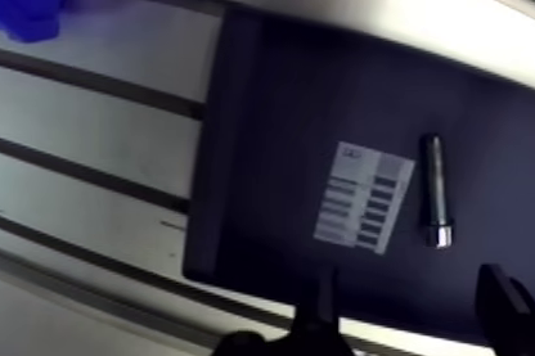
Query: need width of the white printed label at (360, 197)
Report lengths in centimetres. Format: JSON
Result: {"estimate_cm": 3.6}
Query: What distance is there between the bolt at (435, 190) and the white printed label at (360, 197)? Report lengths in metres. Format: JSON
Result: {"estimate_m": 0.035}
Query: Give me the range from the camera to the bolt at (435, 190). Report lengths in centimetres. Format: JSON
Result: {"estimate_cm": 21.7}
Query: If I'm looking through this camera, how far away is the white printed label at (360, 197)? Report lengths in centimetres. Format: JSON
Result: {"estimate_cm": 23.0}
